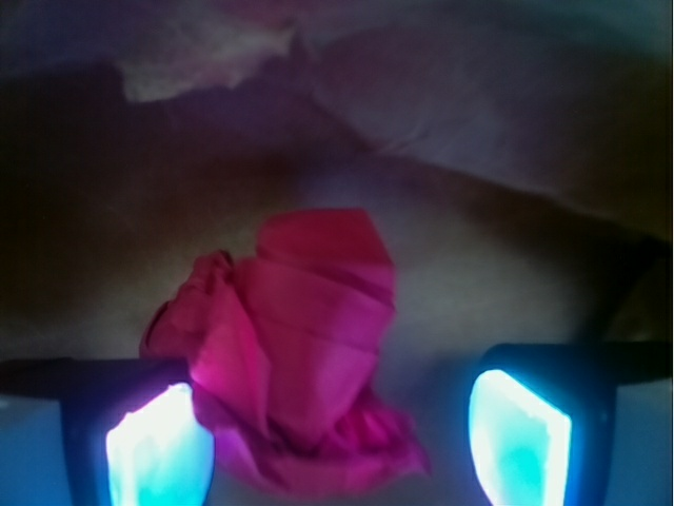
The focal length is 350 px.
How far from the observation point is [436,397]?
98 mm

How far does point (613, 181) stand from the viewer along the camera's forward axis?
0.09 metres

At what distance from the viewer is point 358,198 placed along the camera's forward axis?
0.10 meters

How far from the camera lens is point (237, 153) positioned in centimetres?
9.2

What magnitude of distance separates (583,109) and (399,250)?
6.5 centimetres

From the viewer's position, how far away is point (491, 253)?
9.8 centimetres

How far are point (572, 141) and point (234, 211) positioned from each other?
9.5 cm

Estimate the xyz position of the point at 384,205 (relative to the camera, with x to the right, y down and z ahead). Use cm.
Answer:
(1.8, -1.5, 9.6)

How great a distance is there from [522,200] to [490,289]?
27 millimetres

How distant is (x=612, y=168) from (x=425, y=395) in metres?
0.09

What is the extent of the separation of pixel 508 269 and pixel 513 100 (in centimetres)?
4.6

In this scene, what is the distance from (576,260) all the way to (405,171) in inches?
2.30

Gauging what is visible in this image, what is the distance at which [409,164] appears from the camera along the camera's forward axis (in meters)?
0.10

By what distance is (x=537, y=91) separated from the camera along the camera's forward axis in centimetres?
8.9

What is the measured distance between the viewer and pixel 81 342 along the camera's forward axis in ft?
0.30

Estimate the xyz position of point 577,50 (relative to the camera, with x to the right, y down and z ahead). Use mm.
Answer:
(70, -57, 86)

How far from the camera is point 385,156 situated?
95 millimetres

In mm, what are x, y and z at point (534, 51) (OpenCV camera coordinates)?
(57, -55, 87)
